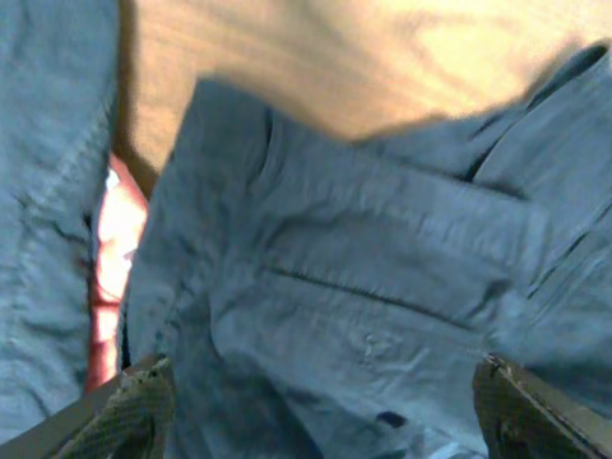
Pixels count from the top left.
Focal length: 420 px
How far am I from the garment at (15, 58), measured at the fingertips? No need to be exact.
24 cm
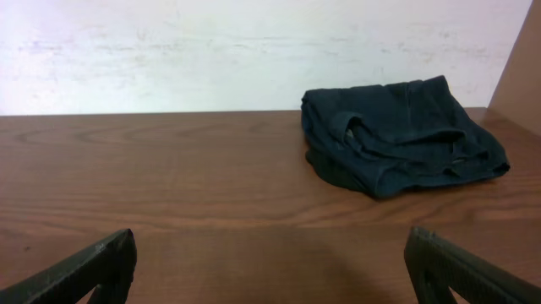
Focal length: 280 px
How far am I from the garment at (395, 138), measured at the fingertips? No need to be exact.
35 cm
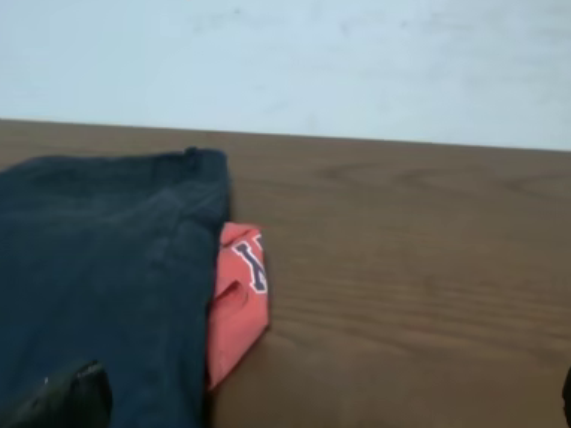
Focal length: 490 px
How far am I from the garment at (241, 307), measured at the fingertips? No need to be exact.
22 cm
